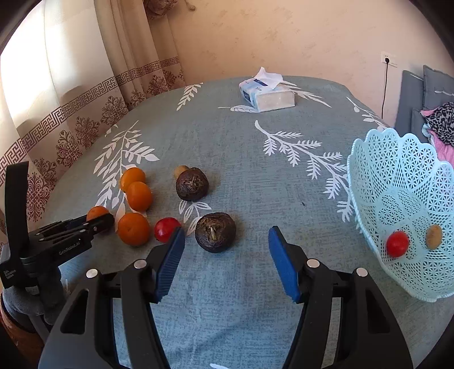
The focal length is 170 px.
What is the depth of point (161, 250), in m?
0.09
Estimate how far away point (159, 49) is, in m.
0.80
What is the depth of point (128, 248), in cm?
17.3
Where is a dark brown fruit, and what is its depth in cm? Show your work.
Location: (215, 230)
Opposite edges: (195, 232), (235, 232)
Span in pixels = 235 - 195 = 40 px
True span ≈ 3.8 cm
Depth = focal length × true span / span in pixels = 170 × 3.8 / 40 = 16.1 cm
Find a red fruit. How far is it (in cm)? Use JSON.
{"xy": [166, 226], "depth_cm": 16.6}
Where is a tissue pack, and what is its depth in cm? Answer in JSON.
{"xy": [265, 98], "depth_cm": 32.0}
